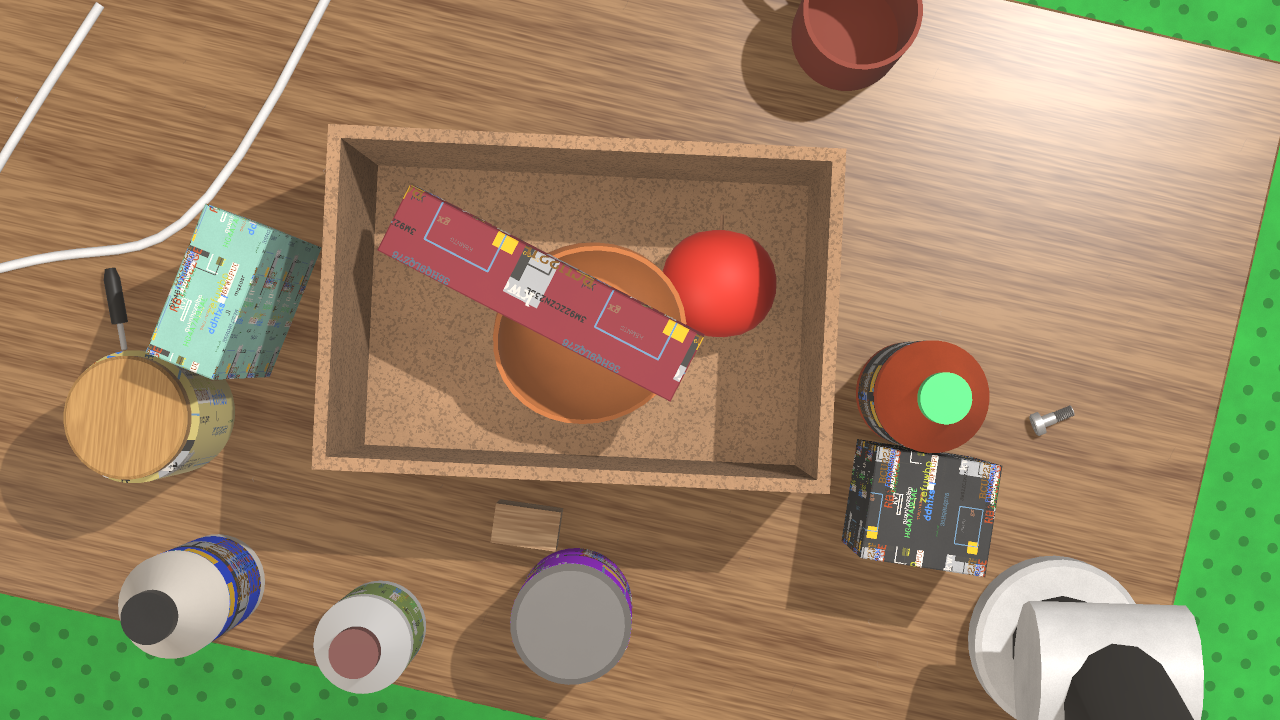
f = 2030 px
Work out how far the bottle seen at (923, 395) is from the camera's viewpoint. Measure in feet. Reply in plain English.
Looks like 3.9 ft.

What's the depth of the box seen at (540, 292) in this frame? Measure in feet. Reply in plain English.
Somewhere near 4.0 ft.

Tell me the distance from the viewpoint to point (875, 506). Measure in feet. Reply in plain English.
Its depth is about 4.0 ft.

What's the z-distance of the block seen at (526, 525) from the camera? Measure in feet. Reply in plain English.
I'd estimate 4.3 ft.

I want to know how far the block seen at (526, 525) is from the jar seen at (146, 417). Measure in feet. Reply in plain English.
Roughly 0.8 ft.

